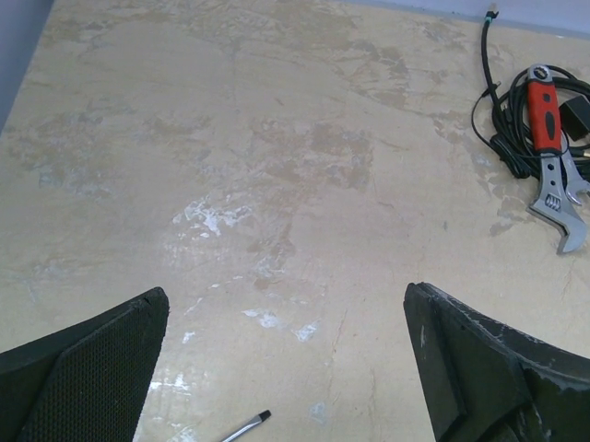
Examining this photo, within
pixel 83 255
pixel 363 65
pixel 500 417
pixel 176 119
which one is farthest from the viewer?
pixel 363 65

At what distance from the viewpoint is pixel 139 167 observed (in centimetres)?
41.9

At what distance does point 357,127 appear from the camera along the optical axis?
467 millimetres

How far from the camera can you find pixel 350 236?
0.41m

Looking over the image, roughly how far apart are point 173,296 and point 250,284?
2.78 inches

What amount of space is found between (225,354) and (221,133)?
0.769ft

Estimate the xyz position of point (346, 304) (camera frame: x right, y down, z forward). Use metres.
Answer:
(0.050, 0.081, 0.383)

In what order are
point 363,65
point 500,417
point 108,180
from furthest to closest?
point 363,65
point 108,180
point 500,417

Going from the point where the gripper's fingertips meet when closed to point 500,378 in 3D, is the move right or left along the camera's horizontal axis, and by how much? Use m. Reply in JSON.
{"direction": "right", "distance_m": 0.045}

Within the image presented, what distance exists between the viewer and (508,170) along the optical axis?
0.47m

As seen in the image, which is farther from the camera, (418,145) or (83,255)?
(418,145)

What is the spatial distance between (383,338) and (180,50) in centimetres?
40.5

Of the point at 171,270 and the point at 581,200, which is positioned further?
the point at 581,200

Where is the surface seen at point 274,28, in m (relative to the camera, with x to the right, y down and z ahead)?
(-0.027, -0.251, 0.517)

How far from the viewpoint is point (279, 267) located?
39.2 cm

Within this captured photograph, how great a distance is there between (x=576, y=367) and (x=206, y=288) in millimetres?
336

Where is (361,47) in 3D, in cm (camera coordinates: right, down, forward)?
(8.9, -22.9, 52.0)

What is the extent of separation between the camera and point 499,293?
15.86 inches

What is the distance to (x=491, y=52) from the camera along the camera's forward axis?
544mm

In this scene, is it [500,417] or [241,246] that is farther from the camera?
[241,246]

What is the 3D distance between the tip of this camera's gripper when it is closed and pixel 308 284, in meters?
0.24

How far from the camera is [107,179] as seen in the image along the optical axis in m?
0.41

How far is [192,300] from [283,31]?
36.0 cm

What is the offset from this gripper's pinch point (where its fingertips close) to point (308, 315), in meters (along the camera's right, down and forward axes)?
(0.014, 0.064, 0.227)

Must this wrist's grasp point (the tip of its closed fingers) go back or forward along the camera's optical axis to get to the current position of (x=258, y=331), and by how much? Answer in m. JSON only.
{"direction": "forward", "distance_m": 0.217}

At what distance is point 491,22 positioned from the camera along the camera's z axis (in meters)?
0.57

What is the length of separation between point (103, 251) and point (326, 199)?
0.740 feet
